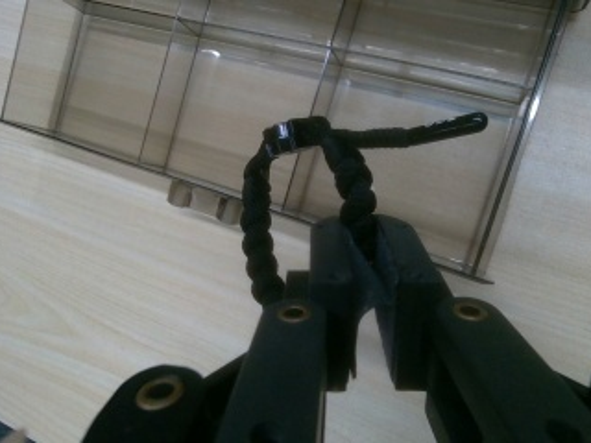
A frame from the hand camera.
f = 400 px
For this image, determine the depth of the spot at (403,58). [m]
0.161 metres
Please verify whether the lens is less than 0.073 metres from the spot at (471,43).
No
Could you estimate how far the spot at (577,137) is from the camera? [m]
0.138 metres
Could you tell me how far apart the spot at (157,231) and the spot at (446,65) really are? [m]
0.149 metres
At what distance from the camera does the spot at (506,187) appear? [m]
0.146 metres
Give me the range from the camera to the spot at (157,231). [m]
0.199 metres
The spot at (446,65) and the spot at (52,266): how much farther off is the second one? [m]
0.065 metres
